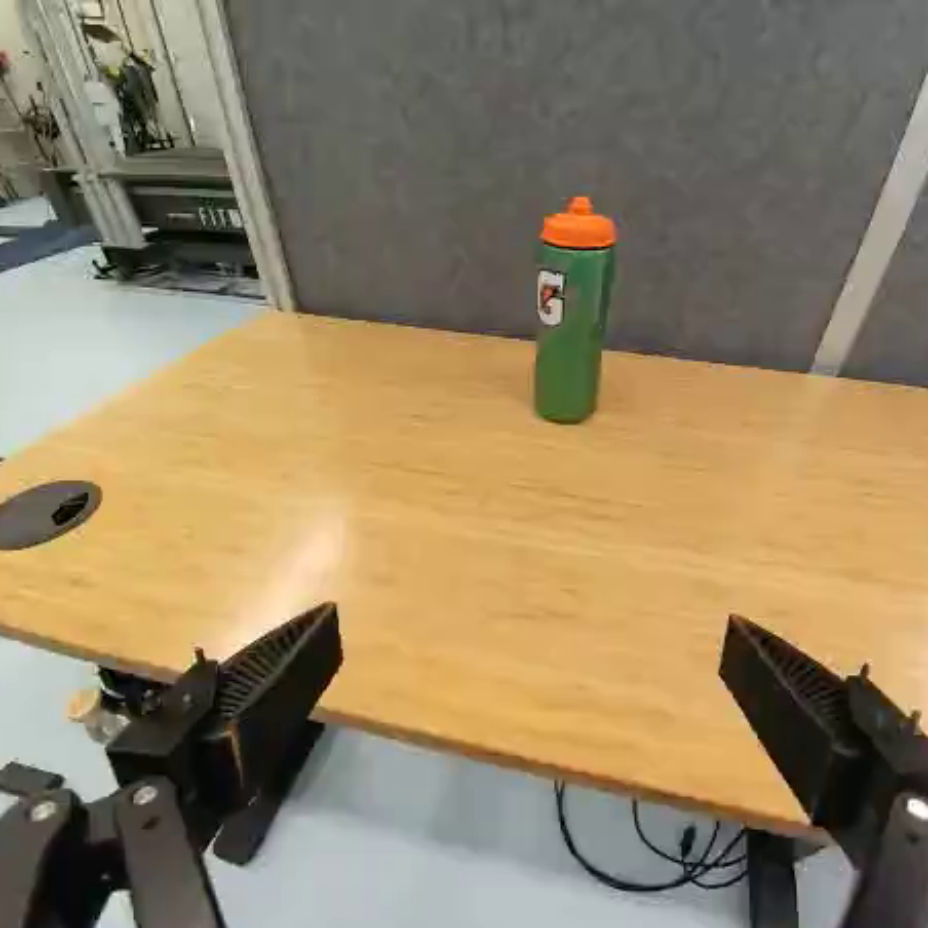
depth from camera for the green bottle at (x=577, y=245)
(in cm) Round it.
44 centimetres.
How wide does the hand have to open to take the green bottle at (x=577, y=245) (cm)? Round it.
I'd put it at 7 centimetres.
